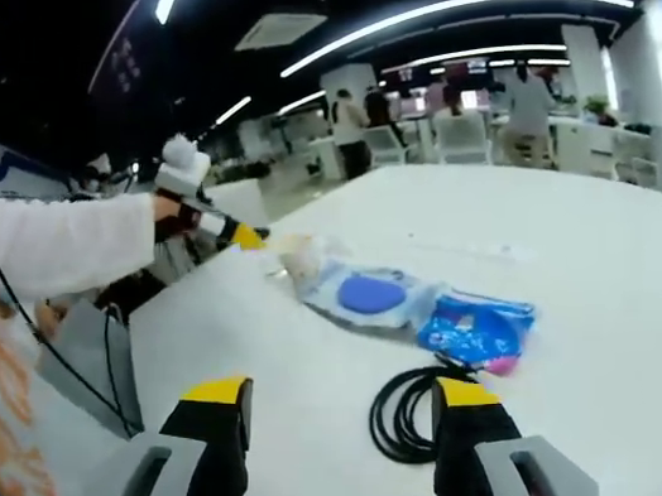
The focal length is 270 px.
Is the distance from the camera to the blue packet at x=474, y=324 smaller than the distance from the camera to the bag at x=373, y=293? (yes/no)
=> Yes.
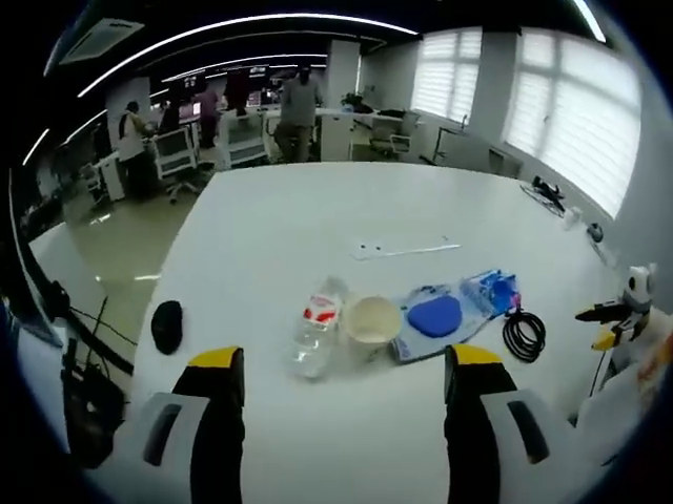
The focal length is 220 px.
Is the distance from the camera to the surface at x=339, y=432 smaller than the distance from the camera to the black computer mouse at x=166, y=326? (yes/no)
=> Yes.
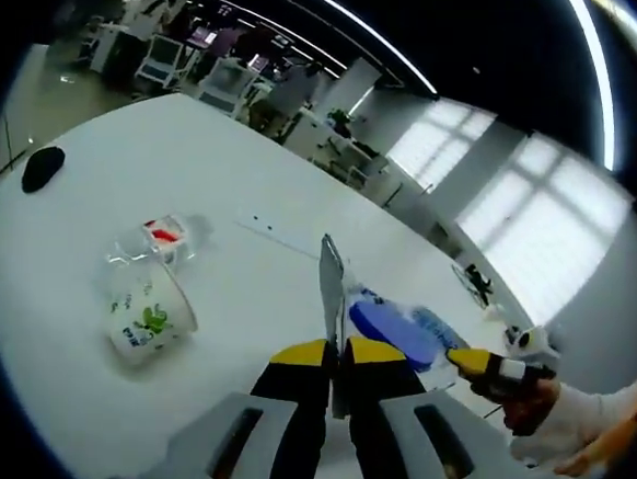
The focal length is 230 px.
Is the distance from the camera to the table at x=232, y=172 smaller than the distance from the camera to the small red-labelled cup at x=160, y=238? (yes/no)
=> No.
